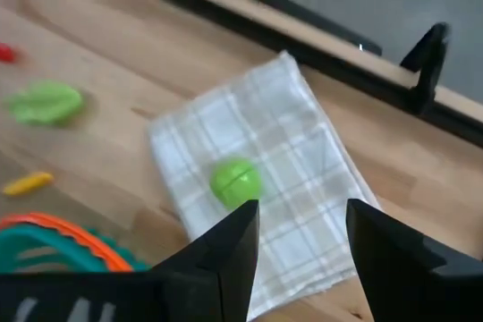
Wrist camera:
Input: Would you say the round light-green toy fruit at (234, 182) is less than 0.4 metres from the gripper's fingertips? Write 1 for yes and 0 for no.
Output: 1
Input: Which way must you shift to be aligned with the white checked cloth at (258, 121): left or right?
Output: That's left.
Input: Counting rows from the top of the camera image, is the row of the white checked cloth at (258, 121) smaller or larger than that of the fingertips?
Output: The row number is smaller for the white checked cloth at (258, 121).
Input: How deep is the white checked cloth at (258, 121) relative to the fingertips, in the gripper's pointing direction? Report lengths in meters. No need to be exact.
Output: 0.22 metres more.
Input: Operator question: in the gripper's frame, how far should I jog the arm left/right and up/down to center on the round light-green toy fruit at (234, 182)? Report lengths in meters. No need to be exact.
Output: The gripper should go 0.06 metres left and 0.06 metres down.
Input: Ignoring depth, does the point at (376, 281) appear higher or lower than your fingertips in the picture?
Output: The point at (376, 281) is lower in the picture.
